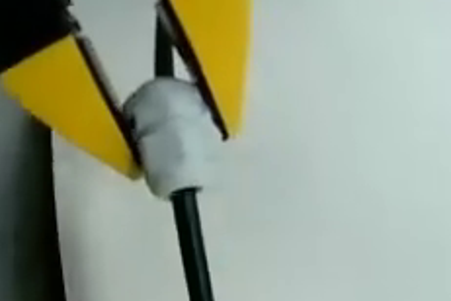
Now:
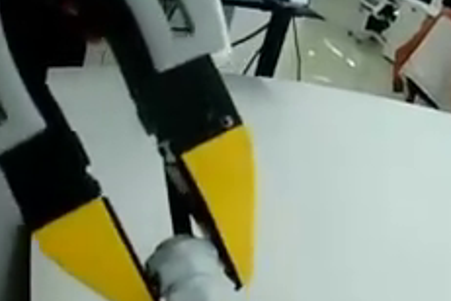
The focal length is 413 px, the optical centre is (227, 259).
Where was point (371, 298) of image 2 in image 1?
[422, 152]
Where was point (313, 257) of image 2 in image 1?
[358, 106]
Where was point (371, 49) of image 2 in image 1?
out of view
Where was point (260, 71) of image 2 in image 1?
out of view
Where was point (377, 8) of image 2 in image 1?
out of view
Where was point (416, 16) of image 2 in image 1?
out of view
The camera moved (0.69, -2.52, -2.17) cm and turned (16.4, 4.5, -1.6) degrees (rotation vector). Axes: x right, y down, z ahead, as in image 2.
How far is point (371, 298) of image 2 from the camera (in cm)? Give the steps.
In image 1: (422, 152)
Lens distortion: too large to triangulate
Estimated depth ≈ 33.1 cm
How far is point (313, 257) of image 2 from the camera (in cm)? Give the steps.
In image 1: (358, 106)
Lens distortion: too large to triangulate
Estimated depth ≈ 34.6 cm
